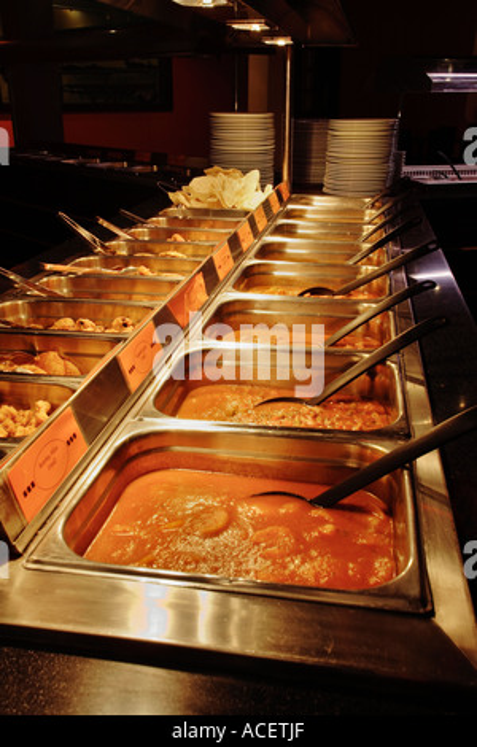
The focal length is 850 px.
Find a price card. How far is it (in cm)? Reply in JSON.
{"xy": [46, 463], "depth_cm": 74.3}
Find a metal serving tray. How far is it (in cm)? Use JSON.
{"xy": [248, 464], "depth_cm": 88.0}
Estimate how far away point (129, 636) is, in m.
0.62
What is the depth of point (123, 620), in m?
0.64
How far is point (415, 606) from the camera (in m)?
0.65
